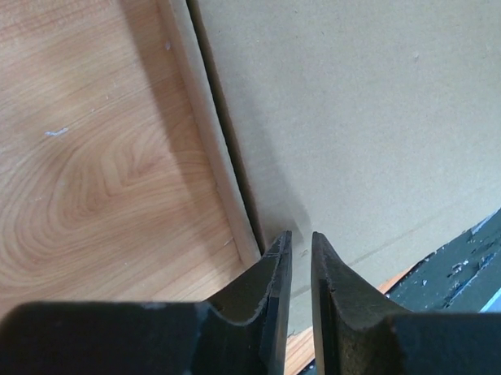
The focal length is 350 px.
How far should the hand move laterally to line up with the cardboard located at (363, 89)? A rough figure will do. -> Right: 3 cm
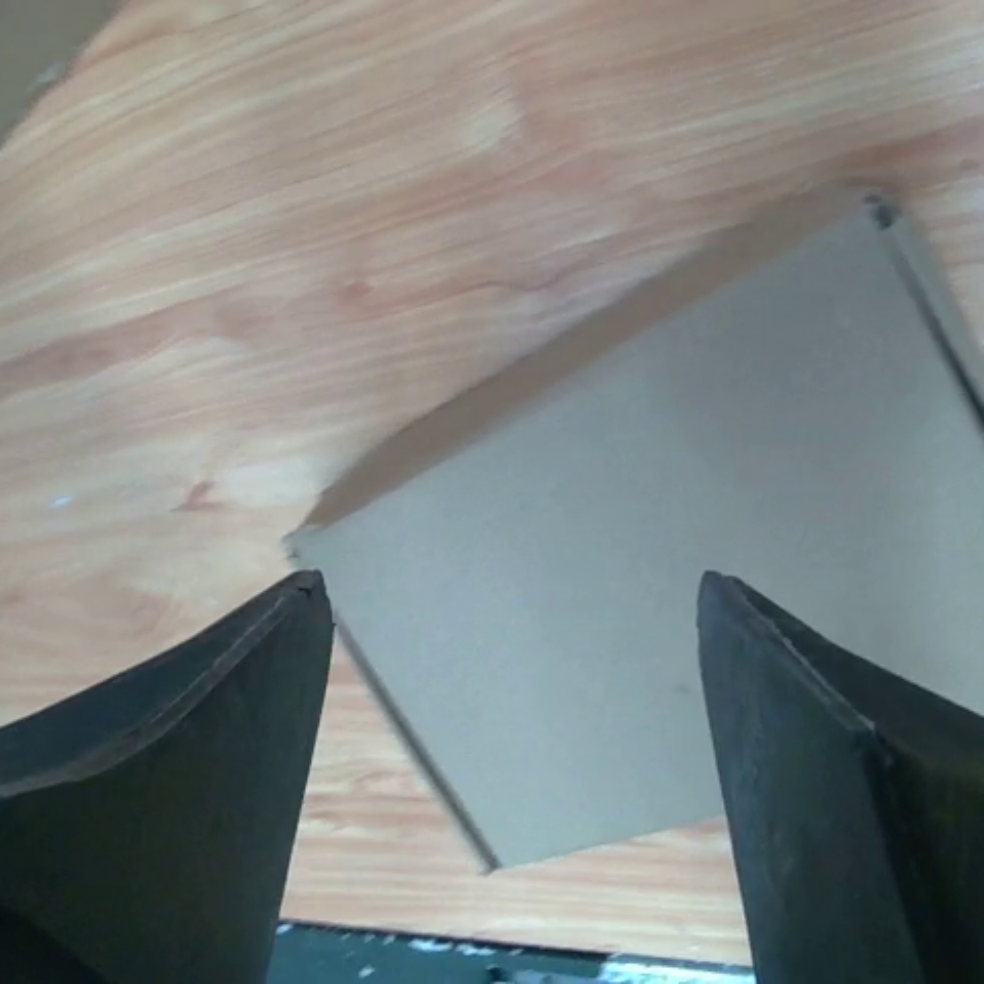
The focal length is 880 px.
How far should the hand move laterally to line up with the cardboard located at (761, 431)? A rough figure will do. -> Right: 7 cm
